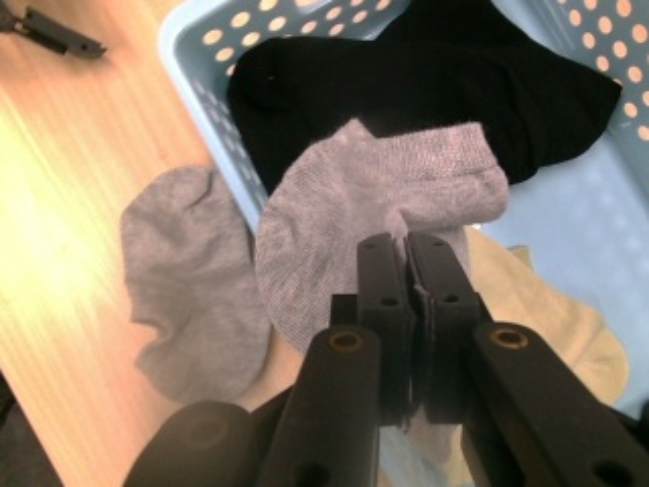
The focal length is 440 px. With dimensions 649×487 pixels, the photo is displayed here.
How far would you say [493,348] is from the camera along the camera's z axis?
0.066 metres

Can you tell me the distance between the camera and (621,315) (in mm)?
243

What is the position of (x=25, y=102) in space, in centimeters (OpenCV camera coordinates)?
(-18.4, -8.7, 28.7)

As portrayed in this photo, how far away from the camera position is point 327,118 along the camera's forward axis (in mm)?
258

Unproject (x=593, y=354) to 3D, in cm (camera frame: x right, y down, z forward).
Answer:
(15.4, 6.3, 23.9)

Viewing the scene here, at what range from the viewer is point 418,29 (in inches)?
9.83

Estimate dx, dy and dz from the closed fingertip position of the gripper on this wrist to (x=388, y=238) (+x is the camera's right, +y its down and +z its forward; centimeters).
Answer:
(-0.1, -0.8, 0.4)

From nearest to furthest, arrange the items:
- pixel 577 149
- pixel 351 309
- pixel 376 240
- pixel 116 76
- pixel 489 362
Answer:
pixel 489 362 < pixel 351 309 < pixel 376 240 < pixel 577 149 < pixel 116 76

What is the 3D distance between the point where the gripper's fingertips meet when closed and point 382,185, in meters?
0.035

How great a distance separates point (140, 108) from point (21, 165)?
0.081m

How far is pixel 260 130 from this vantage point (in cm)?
23.2

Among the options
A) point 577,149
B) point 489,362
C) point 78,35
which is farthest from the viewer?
point 78,35

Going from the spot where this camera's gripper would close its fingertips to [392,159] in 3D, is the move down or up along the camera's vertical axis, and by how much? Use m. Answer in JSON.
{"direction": "up", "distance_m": 0.033}

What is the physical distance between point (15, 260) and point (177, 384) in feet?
0.421

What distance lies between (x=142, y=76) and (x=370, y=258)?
0.806 ft

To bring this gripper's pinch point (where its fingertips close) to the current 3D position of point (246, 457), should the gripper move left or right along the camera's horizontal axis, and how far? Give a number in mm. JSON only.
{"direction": "left", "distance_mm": 27}

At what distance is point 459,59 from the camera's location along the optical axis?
24.2 cm

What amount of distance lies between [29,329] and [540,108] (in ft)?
1.069

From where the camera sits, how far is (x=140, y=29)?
284 mm

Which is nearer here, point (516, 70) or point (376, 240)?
point (376, 240)

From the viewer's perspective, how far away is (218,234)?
25.2 cm

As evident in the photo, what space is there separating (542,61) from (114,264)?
0.910 ft

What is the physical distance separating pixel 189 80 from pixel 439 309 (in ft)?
0.539

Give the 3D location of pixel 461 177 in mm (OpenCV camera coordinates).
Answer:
(43, -20, 133)

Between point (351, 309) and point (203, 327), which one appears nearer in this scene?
point (351, 309)

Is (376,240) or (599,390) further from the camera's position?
(599,390)

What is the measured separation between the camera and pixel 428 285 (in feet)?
0.271
